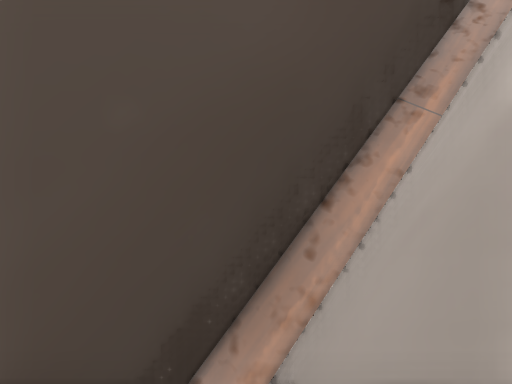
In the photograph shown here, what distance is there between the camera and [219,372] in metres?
0.42

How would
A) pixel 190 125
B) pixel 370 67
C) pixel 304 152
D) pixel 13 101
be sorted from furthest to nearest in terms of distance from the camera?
pixel 370 67 → pixel 304 152 → pixel 190 125 → pixel 13 101

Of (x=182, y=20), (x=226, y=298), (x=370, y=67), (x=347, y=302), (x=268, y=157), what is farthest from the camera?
(x=226, y=298)

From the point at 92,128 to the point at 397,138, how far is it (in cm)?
61.1

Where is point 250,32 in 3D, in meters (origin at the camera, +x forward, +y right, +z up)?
(0.113, -0.002, 0.069)

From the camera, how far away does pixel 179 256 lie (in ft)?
0.56

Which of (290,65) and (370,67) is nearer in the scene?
(290,65)

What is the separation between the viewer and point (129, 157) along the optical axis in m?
0.10

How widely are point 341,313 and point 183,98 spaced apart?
0.15 m

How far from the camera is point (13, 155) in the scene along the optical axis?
6.8 cm

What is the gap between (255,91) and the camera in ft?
0.46

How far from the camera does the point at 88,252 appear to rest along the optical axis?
106 millimetres

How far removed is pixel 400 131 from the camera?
57.5 centimetres

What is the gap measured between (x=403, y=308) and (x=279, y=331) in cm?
41.8

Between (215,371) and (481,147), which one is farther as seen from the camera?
(215,371)

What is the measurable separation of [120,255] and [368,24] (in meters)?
0.25

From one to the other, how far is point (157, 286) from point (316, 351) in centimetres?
10.9

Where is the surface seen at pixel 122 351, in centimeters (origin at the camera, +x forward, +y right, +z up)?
(17.8, -9.0, -10.7)

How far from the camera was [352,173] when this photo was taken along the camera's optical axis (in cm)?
54.6

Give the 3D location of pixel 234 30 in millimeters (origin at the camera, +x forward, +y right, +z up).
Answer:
(106, -9, 65)

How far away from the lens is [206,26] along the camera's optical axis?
0.09 meters

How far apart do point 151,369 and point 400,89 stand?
2.151 feet

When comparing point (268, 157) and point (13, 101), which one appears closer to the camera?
point (13, 101)
